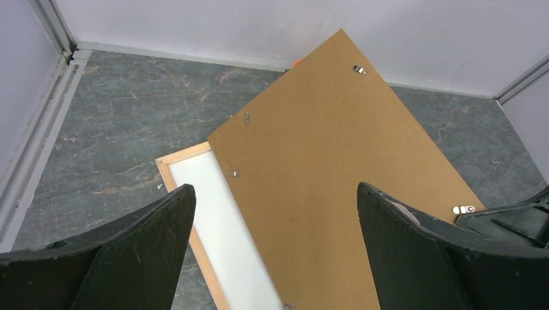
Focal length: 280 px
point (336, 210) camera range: 395 mm
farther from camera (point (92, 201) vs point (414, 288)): point (92, 201)
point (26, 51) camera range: 505 mm
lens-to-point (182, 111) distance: 572 mm
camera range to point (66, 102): 526 mm
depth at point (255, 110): 485 mm
